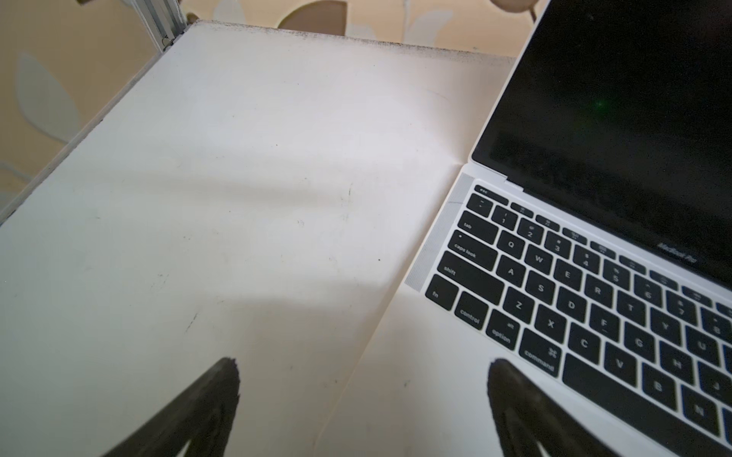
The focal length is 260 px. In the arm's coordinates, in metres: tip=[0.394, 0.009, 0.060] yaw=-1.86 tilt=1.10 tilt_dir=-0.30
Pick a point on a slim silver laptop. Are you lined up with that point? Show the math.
Slim silver laptop: at (570, 273)
Spot straight below the gripper: (364, 386)
Error right in the image ~ 0.134 m
Error up in the image ~ 0.059 m
Image right, in the arm's axes = (cos(yaw), sin(yaw)) = (cos(-1.86), sin(-1.86)) = (-0.285, -0.958)
Image up, in the arm's axes = (-sin(yaw), cos(yaw)) = (0.958, -0.285)
Move = error right * image right + error up * image up = 0.134 * (-0.285, -0.958) + 0.059 * (0.958, -0.285) = (0.018, -0.145) m
Target = tip + move = (0.394, 0.009) + (0.018, -0.145) = (0.412, -0.136) m
Distance to move = sqrt(0.018**2 + (-0.145)**2) = 0.146 m
Lined up (within 0.02 m)? 0.146 >= 0.02, so no
